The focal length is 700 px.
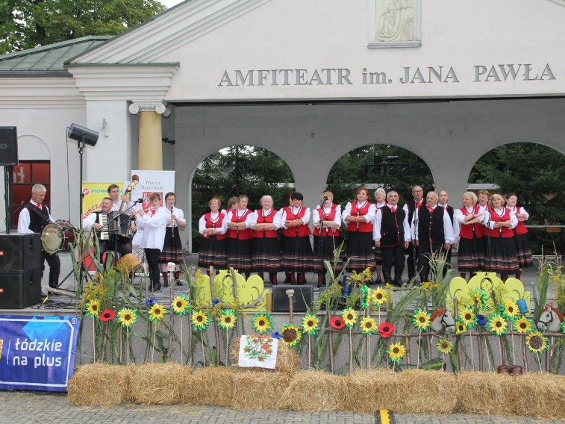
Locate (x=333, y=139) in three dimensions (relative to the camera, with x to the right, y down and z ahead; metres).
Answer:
(1.21, -1.70, 16.48)

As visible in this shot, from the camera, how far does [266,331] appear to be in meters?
6.74

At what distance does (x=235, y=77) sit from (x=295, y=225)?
329cm

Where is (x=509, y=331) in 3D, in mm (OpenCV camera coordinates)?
(2168, 1145, 6710)

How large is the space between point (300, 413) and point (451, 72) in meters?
7.49

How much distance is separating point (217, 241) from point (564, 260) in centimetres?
1016

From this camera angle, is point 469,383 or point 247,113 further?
point 247,113

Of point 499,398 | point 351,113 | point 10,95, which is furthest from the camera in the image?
point 351,113

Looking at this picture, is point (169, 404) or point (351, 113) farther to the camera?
point (351, 113)

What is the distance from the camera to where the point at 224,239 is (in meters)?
11.0

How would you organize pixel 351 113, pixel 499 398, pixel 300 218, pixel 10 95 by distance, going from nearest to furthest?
pixel 499 398
pixel 300 218
pixel 10 95
pixel 351 113

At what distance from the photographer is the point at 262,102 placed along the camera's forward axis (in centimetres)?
1435

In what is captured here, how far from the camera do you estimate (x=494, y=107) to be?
1602 cm

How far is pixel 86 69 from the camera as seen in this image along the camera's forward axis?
1244 cm

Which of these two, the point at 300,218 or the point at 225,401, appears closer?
the point at 225,401

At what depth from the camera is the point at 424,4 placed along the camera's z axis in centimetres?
1185

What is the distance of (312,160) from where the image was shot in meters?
16.5

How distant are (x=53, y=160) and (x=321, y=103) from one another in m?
5.41

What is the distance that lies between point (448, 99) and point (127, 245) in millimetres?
7064

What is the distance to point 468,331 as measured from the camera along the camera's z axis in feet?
21.9

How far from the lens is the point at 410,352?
22.2 ft

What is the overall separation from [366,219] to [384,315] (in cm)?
368

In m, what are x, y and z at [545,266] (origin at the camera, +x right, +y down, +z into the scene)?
(2.56, 0.54, 6.86)
